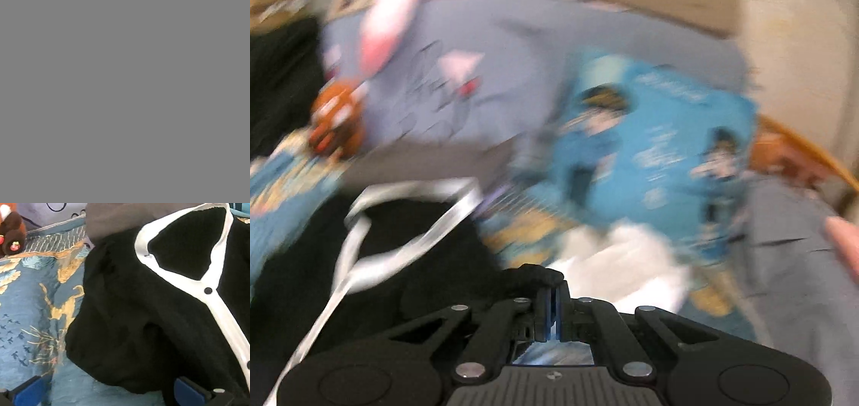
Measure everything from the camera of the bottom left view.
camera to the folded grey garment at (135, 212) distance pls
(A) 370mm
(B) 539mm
(A) 370mm

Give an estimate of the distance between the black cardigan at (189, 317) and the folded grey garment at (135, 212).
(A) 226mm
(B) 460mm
(A) 226mm

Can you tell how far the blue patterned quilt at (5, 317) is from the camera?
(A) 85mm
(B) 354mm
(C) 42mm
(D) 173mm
(B) 354mm

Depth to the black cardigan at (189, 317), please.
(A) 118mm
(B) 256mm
(B) 256mm

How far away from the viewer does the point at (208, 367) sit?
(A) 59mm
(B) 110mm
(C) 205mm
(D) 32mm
(C) 205mm

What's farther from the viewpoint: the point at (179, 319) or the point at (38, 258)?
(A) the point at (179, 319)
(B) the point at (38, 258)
(B) the point at (38, 258)

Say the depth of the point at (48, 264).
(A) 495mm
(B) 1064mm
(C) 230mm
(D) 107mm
(A) 495mm

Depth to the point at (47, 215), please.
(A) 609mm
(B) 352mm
(A) 609mm

